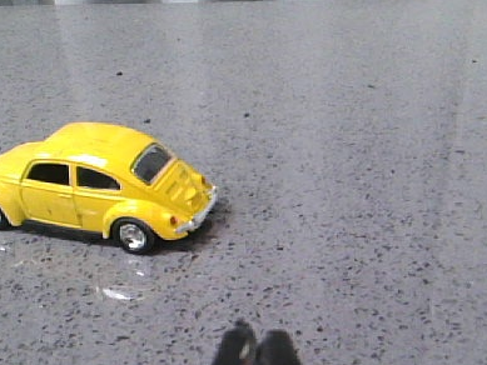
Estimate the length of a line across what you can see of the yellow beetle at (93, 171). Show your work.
True size: about 4.6 cm
Opposite edges: (84, 229), (102, 124)
Size in pixels = sqrt((102 - 84)^2 + (229 - 124)^2) = 107 px
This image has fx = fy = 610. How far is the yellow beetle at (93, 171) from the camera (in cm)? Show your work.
Depth = focal length * true size / size in pixels = 610 * 4.6 / 107 = 26.2 cm
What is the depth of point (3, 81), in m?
0.433
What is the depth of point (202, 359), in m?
0.201
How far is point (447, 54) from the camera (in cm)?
45.6
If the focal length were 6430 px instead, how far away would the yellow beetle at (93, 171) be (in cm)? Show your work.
Depth = focal length * true size / size in pixels = 6430 * 4.6 / 107 = 276.4 cm
